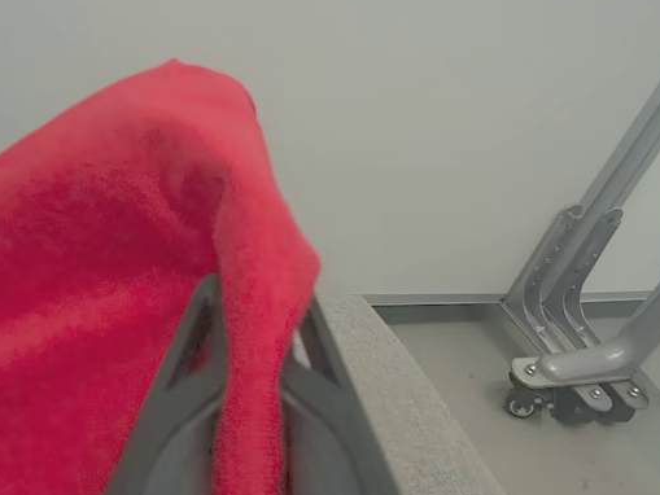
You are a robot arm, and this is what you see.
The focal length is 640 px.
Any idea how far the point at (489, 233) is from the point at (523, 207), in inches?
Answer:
1.9 inches
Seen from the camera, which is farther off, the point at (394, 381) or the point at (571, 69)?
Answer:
the point at (571, 69)
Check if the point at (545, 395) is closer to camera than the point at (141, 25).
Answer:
no
